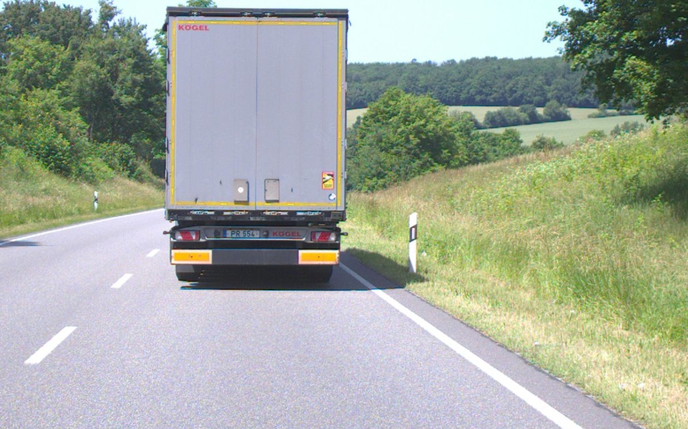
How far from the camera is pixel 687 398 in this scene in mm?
13710

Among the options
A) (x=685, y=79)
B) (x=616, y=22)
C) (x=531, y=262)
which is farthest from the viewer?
(x=616, y=22)

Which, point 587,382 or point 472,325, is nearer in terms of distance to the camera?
point 587,382

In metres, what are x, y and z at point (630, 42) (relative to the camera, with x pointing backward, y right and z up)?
(-39.86, 5.69, 3.40)

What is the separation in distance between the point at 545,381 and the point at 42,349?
4984mm

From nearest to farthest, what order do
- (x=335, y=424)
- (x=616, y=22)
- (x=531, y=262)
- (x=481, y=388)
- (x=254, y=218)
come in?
(x=335, y=424)
(x=481, y=388)
(x=254, y=218)
(x=531, y=262)
(x=616, y=22)

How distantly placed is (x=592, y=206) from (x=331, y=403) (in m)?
31.8

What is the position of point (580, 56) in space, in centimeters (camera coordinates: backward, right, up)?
(-4207, 496, 330)

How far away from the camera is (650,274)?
23.7m

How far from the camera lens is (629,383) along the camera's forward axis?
14.7m

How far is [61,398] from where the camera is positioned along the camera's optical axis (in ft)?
45.9

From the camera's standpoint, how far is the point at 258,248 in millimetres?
28289

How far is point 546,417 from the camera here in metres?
13.2

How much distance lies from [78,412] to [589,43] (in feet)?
98.3

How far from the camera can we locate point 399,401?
46.6ft

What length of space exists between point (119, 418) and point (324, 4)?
14783 millimetres

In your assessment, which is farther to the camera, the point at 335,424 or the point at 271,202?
the point at 271,202

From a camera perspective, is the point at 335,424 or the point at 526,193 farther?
the point at 526,193

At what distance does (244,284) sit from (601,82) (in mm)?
14792

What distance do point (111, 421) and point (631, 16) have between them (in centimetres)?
2757

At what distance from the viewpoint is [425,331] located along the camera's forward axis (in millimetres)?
20466

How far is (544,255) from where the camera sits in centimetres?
3064

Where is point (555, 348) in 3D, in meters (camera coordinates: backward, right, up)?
(-18.01, 1.91, -1.20)
